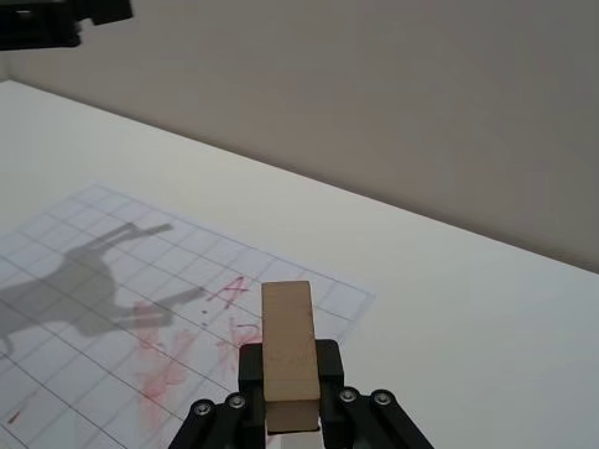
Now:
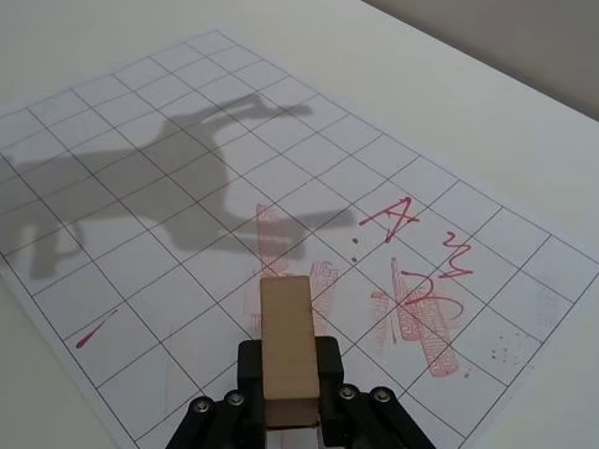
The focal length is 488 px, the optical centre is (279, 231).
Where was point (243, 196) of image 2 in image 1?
[125, 296]
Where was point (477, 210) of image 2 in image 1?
[286, 276]
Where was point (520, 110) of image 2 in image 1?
[315, 205]
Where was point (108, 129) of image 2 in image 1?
[19, 270]
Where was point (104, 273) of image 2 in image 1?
[25, 371]
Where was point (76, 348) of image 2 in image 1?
[8, 424]
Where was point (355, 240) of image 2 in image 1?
[204, 311]
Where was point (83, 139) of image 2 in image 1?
[0, 280]
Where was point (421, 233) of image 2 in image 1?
[249, 297]
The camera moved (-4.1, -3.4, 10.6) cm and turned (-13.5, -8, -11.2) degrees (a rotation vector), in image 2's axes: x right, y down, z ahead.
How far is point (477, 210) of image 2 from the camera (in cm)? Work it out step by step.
Same point in image 1: (286, 276)
Lens distortion: small
Corrected for the turn = (286, 276) rotated by (13.5, 8, 11.2) degrees = (357, 168)
Disparity in x = 357 - 477 = -120 px
Pixels from centre = 357 - 279 = 78 px
Depth = (focal length * move right - pixels from centre * move ahead) / disparity = (488 * (-4.1) - 78 * 10.6) / (-120) = (-2000.8 - 826.8) / (-120) = -2827.6 / (-120) = 23.6 cm
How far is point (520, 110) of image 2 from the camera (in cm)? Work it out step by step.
Same point in image 1: (315, 205)
Lens distortion: small
Corrected for the turn = (315, 205) rotated by (13.5, 8, 11.2) degrees = (404, 100)
Disparity in x = 404 - 520 = -116 px
Pixels from centre = 404 - 279 = 125 px
Depth = (focal length * move right - pixels from centre * move ahead) / disparity = (488 * (-4.1) - 125 * 10.6) / (-116) = (-2000.8 - 1325) / (-116) = -3325.8 / (-116) = 28.7 cm
